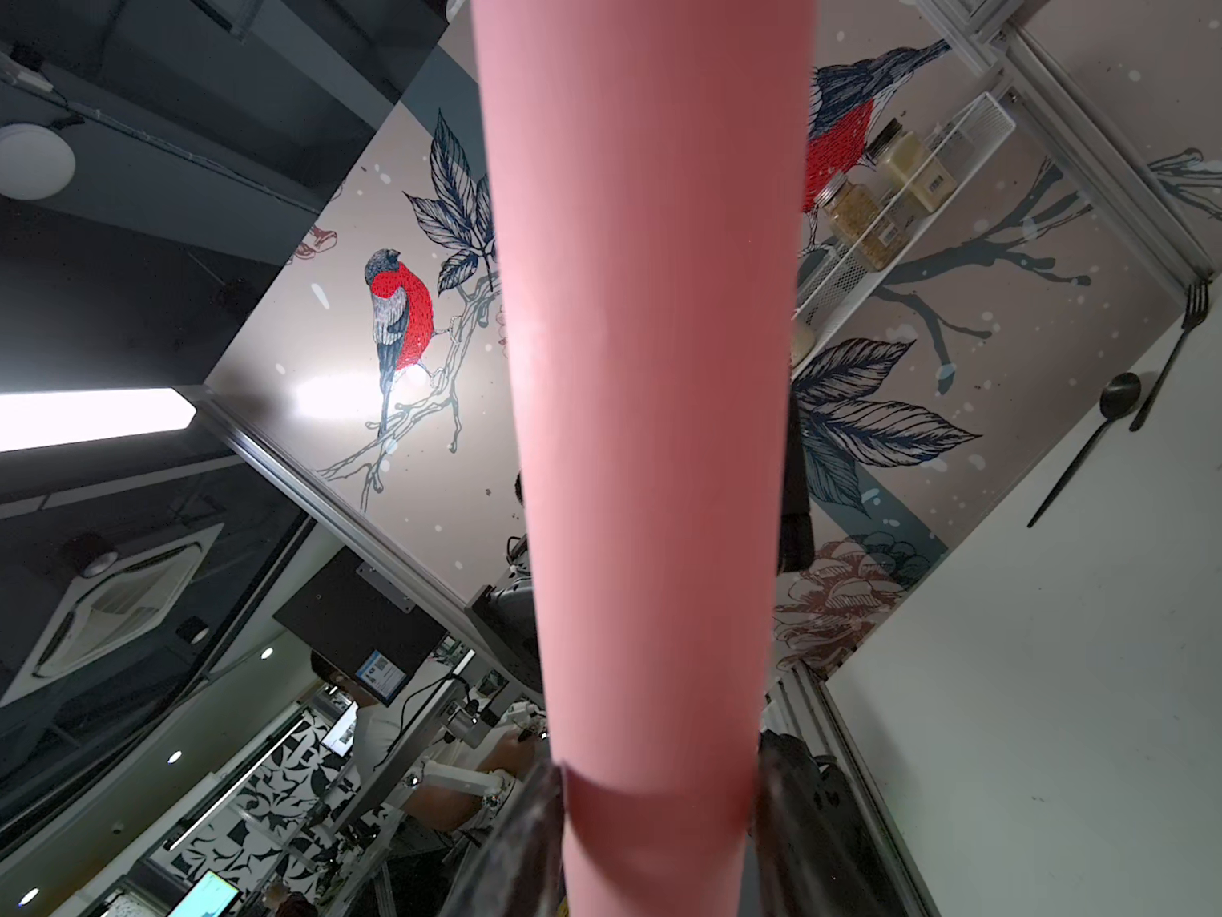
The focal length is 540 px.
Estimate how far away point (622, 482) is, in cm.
6.7
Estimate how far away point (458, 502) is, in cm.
82.2
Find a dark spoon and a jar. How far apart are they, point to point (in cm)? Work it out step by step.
Dark spoon: pixel (1122, 392), depth: about 63.4 cm
Jar: pixel (844, 198), depth: about 64.1 cm
Gap across the image: about 39.0 cm
Depth gap = 64.1 - 63.4 = 0.7 cm
Straight-line distance = sqrt(gap across the image^2 + depth gap^2) = sqrt(39.0^2 + 0.7^2) = 39.0 cm
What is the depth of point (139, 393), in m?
0.642
